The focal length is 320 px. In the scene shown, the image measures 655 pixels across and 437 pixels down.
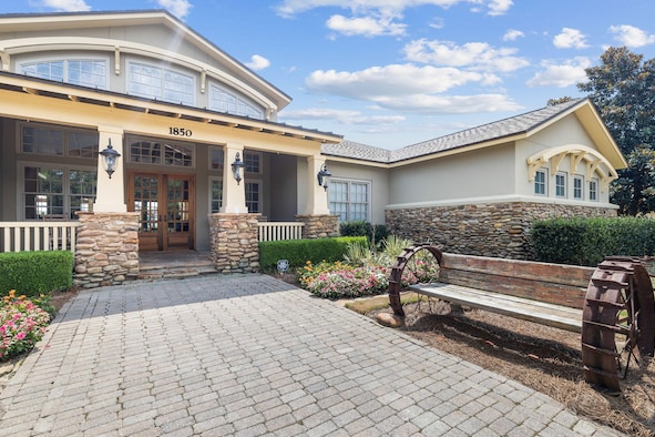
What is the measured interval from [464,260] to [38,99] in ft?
29.2

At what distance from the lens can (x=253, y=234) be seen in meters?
8.90

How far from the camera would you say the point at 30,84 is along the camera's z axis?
6.22m

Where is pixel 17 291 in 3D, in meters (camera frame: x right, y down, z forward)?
(-5.84, 1.37, 5.82)

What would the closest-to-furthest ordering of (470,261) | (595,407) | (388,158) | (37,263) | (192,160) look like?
(595,407)
(470,261)
(37,263)
(192,160)
(388,158)

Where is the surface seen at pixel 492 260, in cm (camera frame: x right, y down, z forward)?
(234, 60, 456)

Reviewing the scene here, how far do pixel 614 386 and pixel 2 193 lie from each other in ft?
42.8

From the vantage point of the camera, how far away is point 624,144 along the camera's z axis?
1835cm

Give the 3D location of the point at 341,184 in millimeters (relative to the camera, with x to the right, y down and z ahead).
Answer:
(552, -1313, 12543)

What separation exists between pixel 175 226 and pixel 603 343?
1143 centimetres

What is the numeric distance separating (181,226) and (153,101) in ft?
16.5

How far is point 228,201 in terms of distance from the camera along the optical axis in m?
8.69

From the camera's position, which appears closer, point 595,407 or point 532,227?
point 595,407

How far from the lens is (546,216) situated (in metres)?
10.6

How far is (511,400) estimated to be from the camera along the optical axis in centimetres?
278

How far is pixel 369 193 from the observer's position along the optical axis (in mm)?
13472

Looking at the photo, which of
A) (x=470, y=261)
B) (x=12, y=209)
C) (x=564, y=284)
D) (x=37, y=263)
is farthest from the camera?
(x=12, y=209)

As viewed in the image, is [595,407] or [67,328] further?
[67,328]

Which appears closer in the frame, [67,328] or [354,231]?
[67,328]

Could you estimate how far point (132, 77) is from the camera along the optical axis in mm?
10121

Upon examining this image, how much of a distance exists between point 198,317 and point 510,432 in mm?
4278

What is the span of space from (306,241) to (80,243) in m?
5.41

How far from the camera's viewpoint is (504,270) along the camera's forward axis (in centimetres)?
441
